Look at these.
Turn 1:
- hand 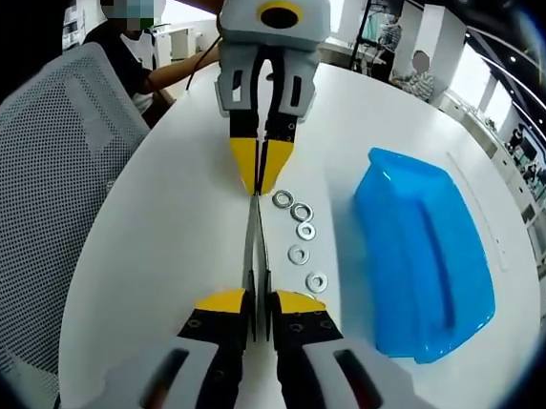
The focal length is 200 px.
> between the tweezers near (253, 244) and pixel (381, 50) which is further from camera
pixel (381, 50)
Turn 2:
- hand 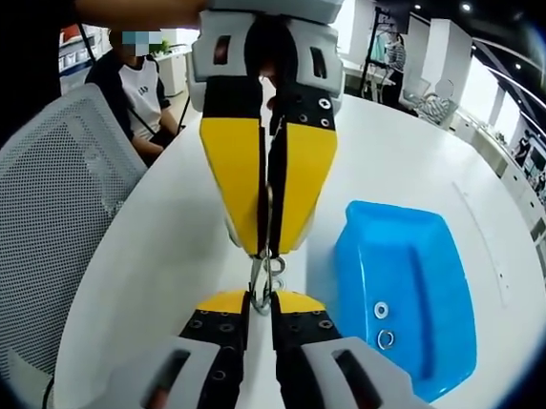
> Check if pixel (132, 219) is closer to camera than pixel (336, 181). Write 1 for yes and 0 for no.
1
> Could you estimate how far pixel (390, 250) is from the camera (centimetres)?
18
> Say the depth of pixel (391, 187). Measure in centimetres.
27
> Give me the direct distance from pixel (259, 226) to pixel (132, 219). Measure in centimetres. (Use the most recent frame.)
19
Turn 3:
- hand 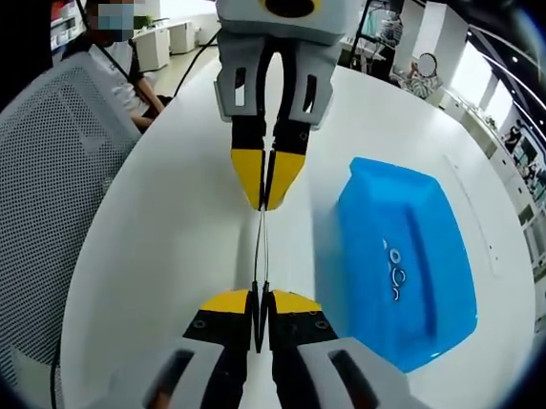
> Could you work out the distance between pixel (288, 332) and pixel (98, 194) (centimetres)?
25
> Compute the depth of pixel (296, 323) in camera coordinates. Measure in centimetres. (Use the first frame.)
7
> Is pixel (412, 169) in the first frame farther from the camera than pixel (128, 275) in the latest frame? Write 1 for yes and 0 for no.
1
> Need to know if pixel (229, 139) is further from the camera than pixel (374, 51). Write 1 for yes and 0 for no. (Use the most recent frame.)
0
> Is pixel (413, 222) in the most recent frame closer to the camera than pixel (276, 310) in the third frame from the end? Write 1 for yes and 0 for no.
0
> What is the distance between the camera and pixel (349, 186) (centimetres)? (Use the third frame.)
16
